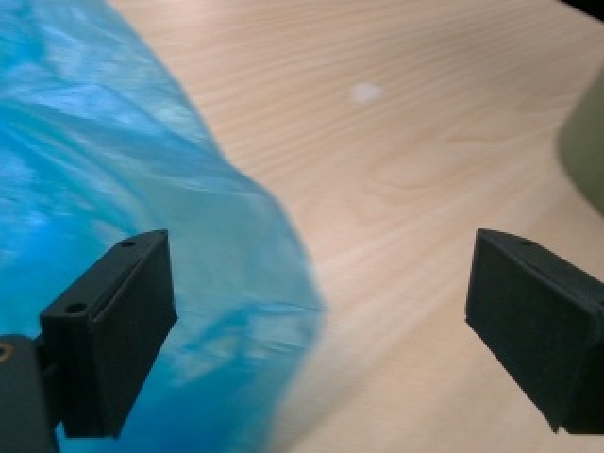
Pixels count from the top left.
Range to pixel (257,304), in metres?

about 0.167 m

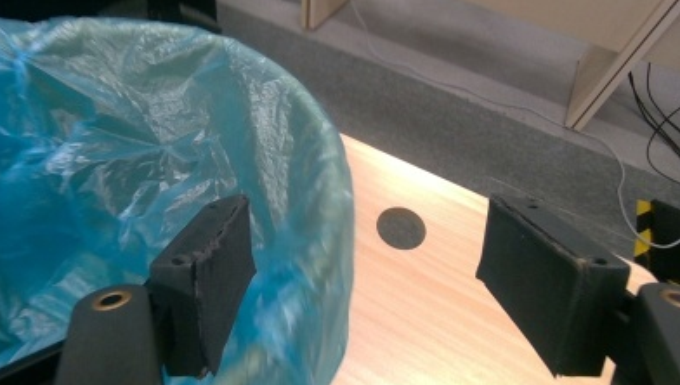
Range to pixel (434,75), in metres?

about 1.592 m

